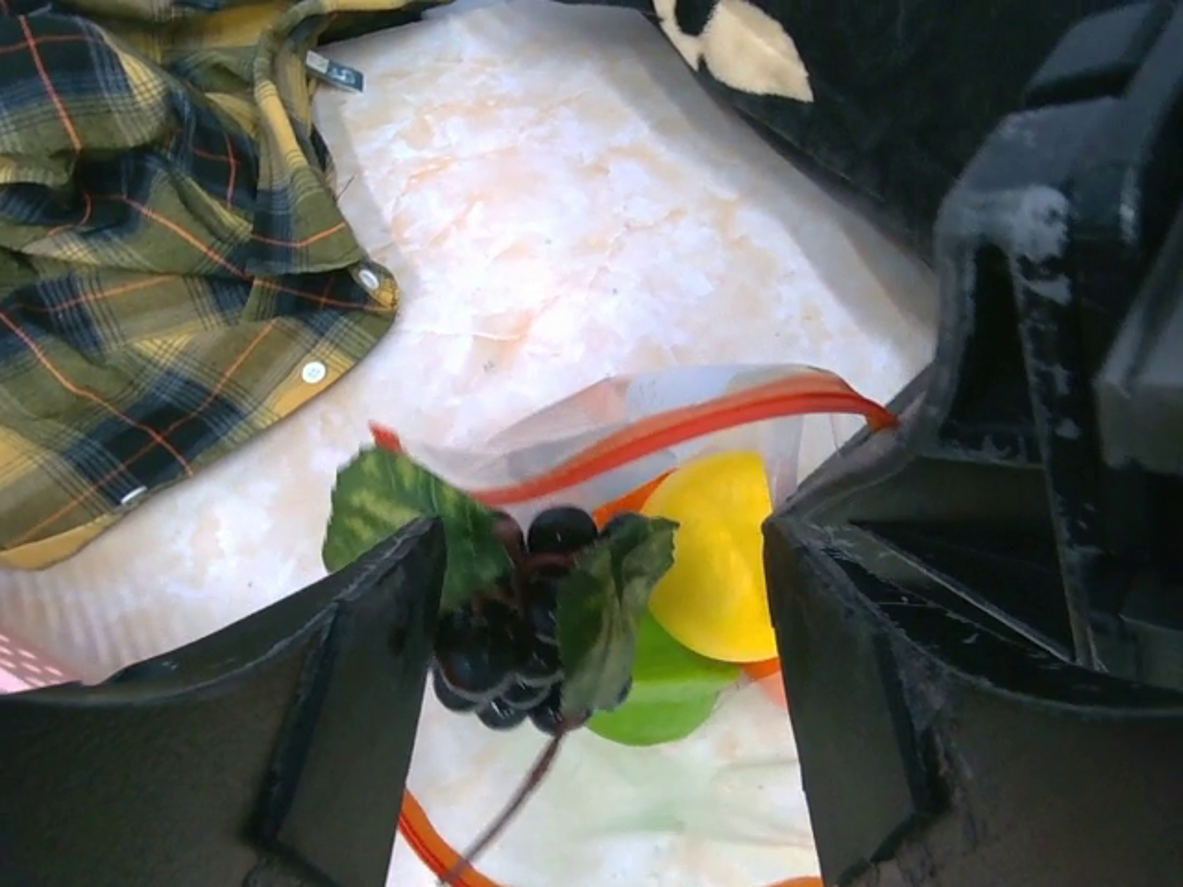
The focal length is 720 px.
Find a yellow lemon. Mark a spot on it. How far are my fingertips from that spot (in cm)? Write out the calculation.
Where the fingertips would meet: at (605, 537), depth ≈ 14.9 cm
Yellow lemon: at (708, 601), depth ≈ 25.1 cm
Ahead = object depth - fingertip depth = 25.1 - 14.9 = 10.2 cm
Right of the fingertips ≈ 3.7 cm
Down from the fingertips ≈ 3.5 cm
Total distance = √(ahead² + right² + down²) = √(10.2² + 3.7² + 3.5²) = 11.4 cm
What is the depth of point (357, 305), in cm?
39.3
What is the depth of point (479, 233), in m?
0.429
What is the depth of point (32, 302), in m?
0.351
